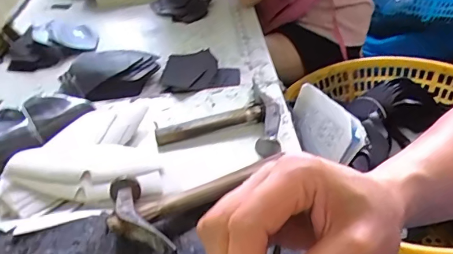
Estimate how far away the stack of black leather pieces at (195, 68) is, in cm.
69.3
